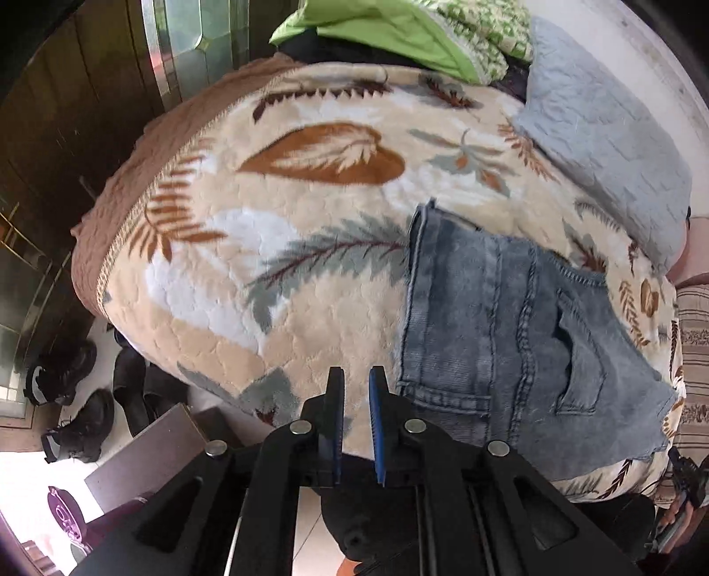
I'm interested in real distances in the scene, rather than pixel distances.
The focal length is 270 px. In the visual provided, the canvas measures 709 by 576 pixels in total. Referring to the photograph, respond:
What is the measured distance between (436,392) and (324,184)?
194mm

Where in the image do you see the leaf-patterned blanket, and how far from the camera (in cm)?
(288, 185), 22.0 cm

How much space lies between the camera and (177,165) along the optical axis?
0.210 m

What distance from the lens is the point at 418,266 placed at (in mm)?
183

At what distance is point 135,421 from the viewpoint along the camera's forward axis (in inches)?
16.87

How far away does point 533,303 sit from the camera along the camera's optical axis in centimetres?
19.1

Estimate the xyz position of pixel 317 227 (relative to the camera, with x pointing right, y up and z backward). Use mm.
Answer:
(-29, 62, -213)

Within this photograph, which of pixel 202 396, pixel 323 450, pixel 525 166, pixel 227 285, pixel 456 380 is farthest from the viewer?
pixel 202 396

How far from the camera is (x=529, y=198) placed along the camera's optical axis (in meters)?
0.301

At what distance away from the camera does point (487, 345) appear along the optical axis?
177mm

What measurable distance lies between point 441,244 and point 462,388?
0.101 m

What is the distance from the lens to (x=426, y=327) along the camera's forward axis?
0.567 ft

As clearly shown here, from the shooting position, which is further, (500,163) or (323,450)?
(500,163)

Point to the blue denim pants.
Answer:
(509,336)

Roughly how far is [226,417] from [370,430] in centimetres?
43.9

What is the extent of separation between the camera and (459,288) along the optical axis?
180 millimetres

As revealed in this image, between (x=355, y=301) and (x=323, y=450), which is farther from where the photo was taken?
(x=355, y=301)

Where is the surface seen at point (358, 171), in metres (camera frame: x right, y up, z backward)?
(0.005, 0.128, -0.240)

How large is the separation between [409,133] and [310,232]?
0.206m

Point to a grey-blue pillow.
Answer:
(607,150)
